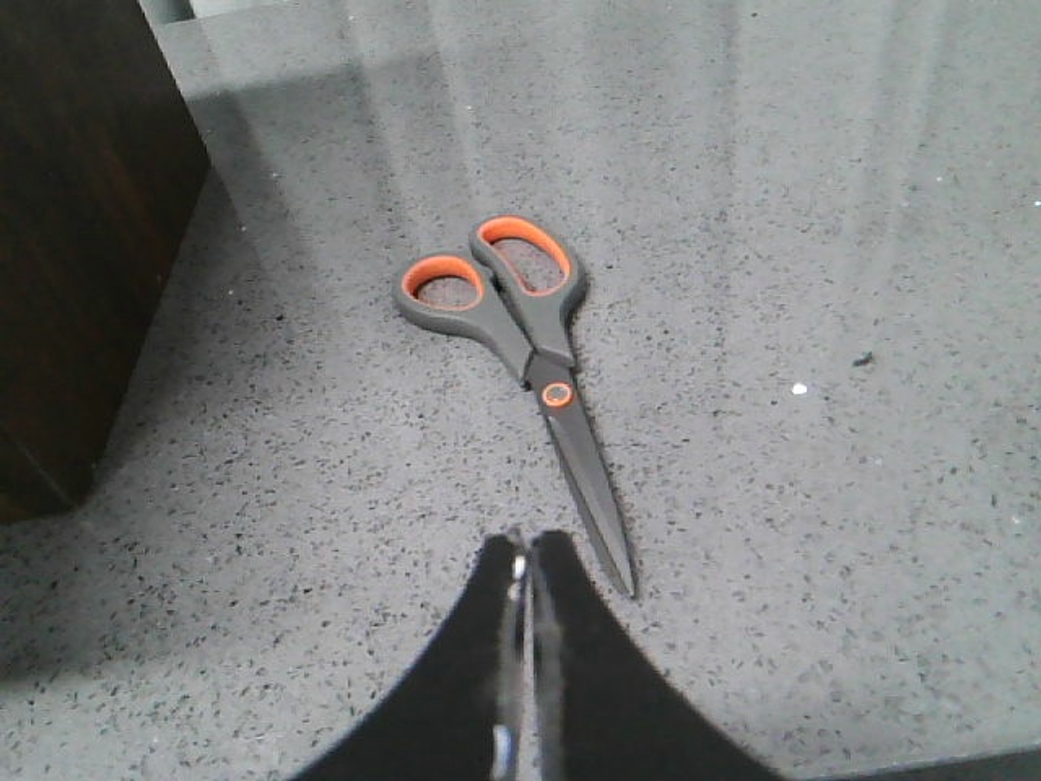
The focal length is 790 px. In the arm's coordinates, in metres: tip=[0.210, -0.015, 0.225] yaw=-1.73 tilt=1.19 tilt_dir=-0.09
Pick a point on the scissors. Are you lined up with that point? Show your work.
Scissors: pixel (518, 318)
Where the gripper would land if it went straight down: below the picture
Offset right in the picture ~ -0.019 m
Offset up in the picture ~ 0.192 m
Picture right, in the arm's axes = (cos(yaw), sin(yaw)) = (cos(-1.73), sin(-1.73)) = (-0.159, -0.987)
Picture up, in the arm's axes = (-sin(yaw), cos(yaw)) = (0.987, -0.159)
Move = offset right * picture right + offset up * picture up = -0.019 * (-0.159, -0.987) + 0.192 * (0.987, -0.159) = (0.193, -0.012) m
Goal = tip + move = (0.210, -0.015) + (0.193, -0.012) = (0.403, -0.027) m
Distance to move = sqrt(0.193**2 + (-0.012)**2) = 0.193 m
Lined up (within 0.02 m)? 0.193 >= 0.02, so no
